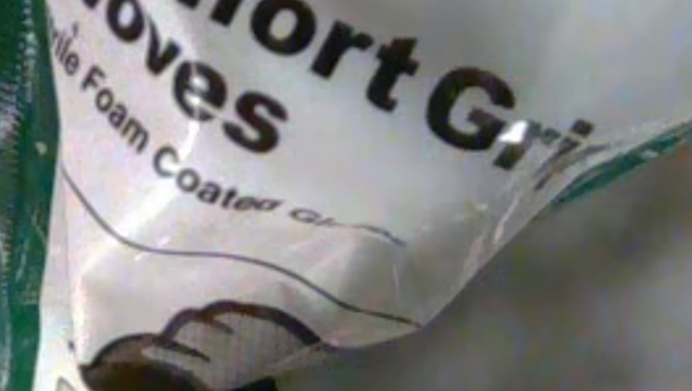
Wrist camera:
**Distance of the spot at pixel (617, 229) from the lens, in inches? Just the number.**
6.7

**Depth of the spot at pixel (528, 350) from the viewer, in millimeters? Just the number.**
177

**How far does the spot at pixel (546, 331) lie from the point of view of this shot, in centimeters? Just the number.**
17.6

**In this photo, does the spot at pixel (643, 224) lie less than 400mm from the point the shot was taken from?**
yes

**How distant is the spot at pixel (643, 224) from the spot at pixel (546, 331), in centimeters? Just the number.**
2.7

